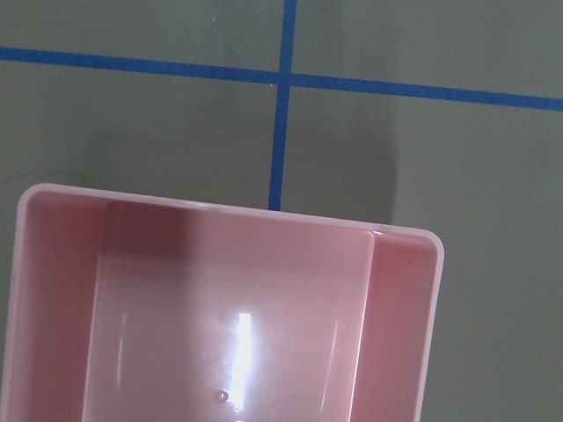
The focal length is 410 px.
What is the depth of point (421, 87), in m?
0.336
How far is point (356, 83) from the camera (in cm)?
33.2
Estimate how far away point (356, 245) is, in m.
0.338
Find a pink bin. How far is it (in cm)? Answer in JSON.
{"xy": [161, 309], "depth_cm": 33.1}
